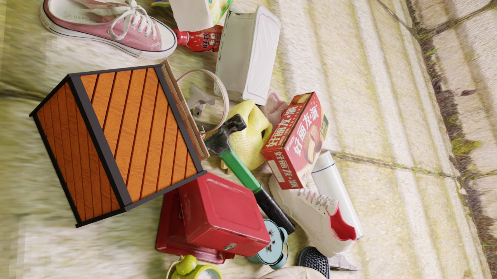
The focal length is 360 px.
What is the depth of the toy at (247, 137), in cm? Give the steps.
Edges: (249, 99), (249, 170)
Physical size across the line of sight ≈ 14.9 cm
Apparent size = 170 − 99 = 71 px
Depth = focal length × physical size / apparent size = 360 × 14.9 / 71 = 75.5 cm
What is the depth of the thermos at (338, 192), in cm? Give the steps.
Edges: (320, 153), (357, 239)
Physical size across the line of sight ≈ 23.5 cm
Apparent size = √((357 − 320)² + (239 − 153)²) = 94 px
Depth = focal length × physical size / apparent size = 360 × 23.5 / 94 = 90.0 cm
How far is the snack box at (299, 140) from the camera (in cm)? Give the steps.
Edges: (316, 94), (277, 182)
Physical size across the line of sight ≈ 22.3 cm
Apparent size = √((316 − 277)² + (182 − 94)²) = 96 px
Depth = focal length × physical size / apparent size = 360 × 22.3 / 96 = 83.6 cm
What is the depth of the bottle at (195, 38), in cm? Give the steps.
Edges: (173, 31), (222, 31)
Physical size across the line of sight ≈ 10.4 cm
Apparent size = 222 − 173 = 49 px
Depth = focal length × physical size / apparent size = 360 × 10.4 / 49 = 76.4 cm
